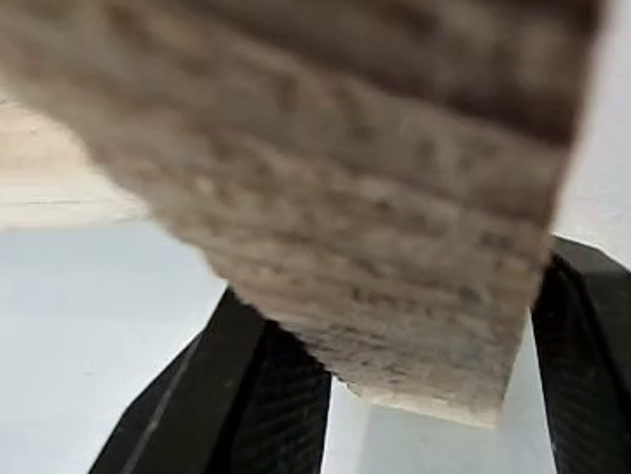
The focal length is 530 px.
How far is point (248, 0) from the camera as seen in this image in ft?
0.12

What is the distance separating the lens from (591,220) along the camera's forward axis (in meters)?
0.11

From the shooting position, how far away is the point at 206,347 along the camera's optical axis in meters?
0.07

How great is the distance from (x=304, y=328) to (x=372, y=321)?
10 mm

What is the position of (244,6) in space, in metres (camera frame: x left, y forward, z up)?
(0.005, 0.038, 0.016)

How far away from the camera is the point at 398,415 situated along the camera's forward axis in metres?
0.11

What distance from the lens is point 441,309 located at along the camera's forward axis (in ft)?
0.20

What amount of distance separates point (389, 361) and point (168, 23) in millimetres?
57

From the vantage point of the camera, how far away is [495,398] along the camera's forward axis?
0.09 metres

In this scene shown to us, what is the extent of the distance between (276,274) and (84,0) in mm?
32

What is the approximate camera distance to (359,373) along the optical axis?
9.3 centimetres

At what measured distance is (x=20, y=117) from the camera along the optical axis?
0.14 metres

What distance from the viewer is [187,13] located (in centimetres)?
3.9

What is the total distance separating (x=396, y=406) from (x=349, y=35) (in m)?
0.09

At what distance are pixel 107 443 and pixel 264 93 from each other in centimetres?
4.4

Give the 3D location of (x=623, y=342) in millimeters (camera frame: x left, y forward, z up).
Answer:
(-36, 57, -13)

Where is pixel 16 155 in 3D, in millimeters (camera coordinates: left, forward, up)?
(64, 131, 18)
